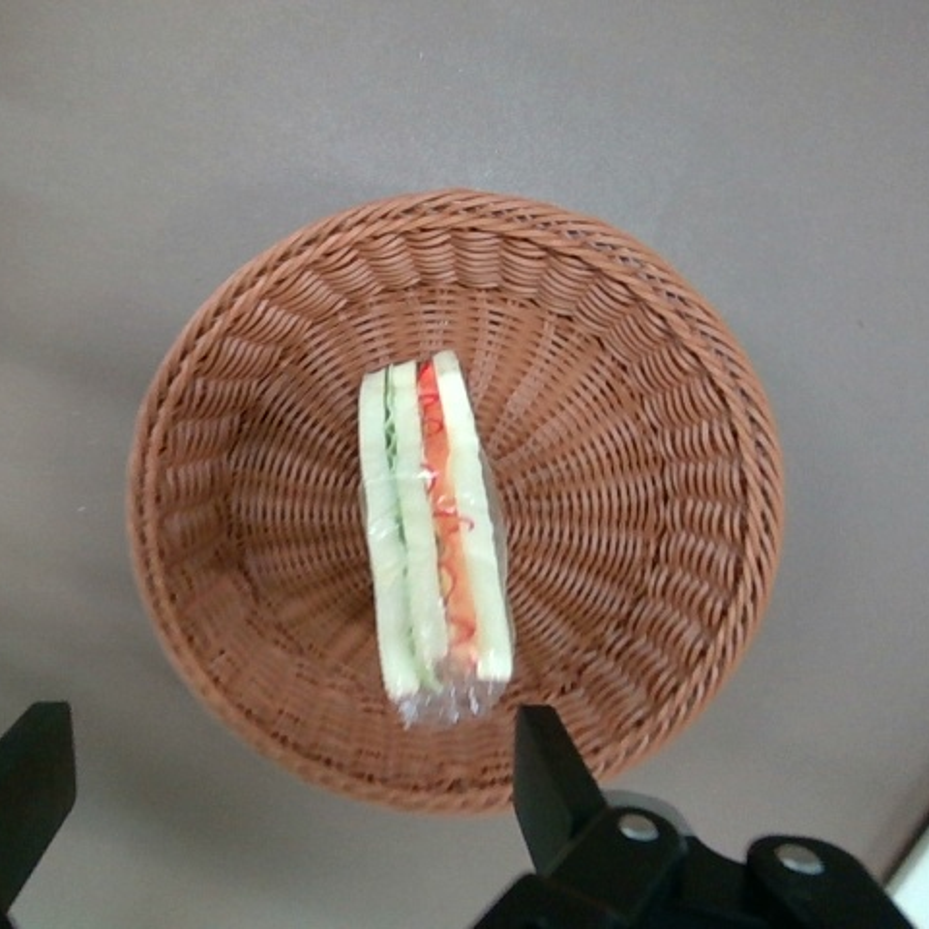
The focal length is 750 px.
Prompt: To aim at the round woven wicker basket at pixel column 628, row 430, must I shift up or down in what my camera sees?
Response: Go up.

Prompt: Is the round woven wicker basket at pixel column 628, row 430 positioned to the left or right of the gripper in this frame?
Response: Right, judging by the image.

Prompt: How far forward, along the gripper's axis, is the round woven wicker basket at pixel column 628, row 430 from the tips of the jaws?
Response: 202 millimetres more.

